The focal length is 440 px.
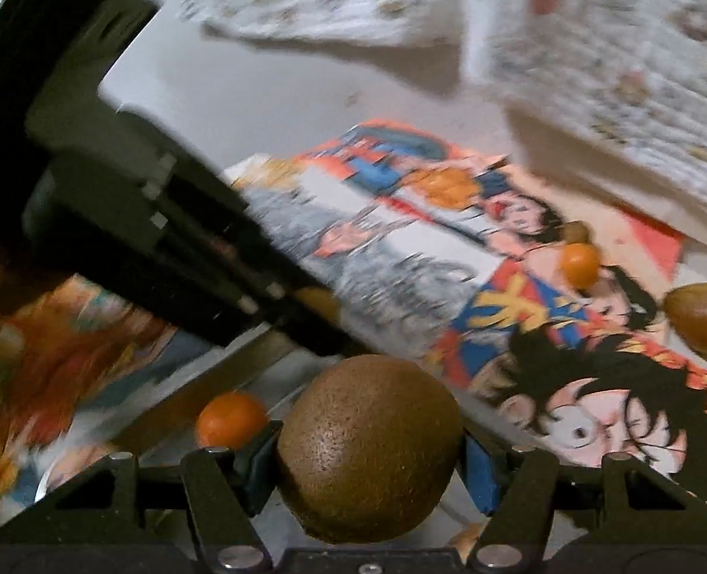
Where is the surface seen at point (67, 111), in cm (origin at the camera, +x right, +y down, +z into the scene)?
(-10.5, -6.7, 12.8)

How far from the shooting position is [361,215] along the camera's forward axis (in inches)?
13.97

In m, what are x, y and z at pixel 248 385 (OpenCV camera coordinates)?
(-0.056, 0.052, 0.227)

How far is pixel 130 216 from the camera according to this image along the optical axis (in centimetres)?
12.4

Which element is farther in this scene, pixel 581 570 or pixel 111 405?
pixel 111 405

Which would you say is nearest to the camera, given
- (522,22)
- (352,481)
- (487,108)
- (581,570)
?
(581,570)

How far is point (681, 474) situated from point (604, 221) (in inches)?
10.20

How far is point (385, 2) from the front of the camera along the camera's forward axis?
14.97 inches

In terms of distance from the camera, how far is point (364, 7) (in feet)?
1.339

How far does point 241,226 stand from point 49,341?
0.166 meters

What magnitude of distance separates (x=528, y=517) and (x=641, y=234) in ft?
1.272

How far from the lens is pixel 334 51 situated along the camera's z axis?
0.498 m

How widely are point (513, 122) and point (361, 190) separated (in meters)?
0.162

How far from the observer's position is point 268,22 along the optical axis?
0.515 metres

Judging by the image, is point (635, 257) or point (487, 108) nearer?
point (635, 257)

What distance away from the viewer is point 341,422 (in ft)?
0.374

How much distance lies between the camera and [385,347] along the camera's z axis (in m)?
0.236
